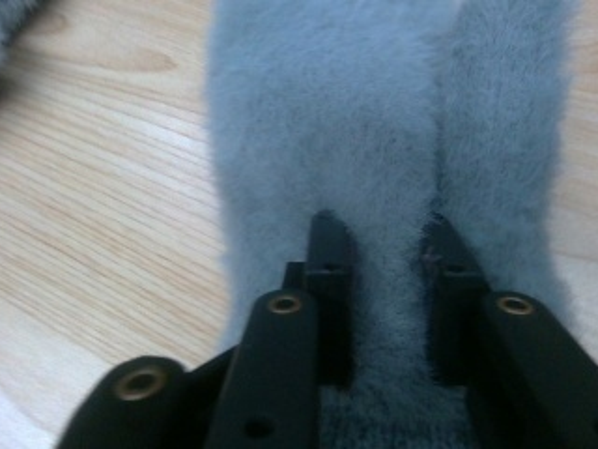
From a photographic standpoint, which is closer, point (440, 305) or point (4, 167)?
point (440, 305)

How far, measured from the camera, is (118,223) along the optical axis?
13.1 cm

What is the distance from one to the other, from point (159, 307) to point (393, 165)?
0.249 ft

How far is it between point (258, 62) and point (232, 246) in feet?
0.191

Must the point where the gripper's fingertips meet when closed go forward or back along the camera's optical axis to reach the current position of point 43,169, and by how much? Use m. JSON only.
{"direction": "forward", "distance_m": 0.030}

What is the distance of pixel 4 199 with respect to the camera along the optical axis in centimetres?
13.8

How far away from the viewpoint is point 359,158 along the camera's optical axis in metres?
0.102

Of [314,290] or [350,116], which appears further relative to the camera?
[350,116]

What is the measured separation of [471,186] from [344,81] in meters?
0.046

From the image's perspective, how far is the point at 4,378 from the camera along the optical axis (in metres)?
0.115

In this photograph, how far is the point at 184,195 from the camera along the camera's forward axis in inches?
5.23

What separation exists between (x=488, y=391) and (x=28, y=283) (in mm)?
126

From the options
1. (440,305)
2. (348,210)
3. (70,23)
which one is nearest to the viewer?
(440,305)

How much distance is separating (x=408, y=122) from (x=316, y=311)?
6.0cm

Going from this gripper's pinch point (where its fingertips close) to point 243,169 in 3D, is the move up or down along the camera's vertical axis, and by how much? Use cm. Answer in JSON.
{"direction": "up", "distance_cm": 2.1}

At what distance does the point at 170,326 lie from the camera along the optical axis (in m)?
0.116

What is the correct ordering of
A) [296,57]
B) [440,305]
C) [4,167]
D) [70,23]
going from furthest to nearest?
1. [70,23]
2. [4,167]
3. [296,57]
4. [440,305]

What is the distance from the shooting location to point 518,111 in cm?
10.7

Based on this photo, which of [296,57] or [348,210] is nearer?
[348,210]

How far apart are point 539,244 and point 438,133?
0.037m

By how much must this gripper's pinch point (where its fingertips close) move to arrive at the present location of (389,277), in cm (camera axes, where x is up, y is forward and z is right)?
(-0.6, -2.0, 0.1)

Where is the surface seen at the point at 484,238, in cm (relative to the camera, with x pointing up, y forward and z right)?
(-0.3, 9.3, 4.4)

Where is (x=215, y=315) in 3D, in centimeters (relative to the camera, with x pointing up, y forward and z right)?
(-2.5, 11.4, -2.2)

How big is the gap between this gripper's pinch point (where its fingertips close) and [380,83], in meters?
0.047

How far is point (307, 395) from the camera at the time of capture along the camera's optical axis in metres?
0.053

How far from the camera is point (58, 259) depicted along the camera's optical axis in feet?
0.420

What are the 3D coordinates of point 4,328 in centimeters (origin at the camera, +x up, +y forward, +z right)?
(-2.9, 12.1, -8.2)
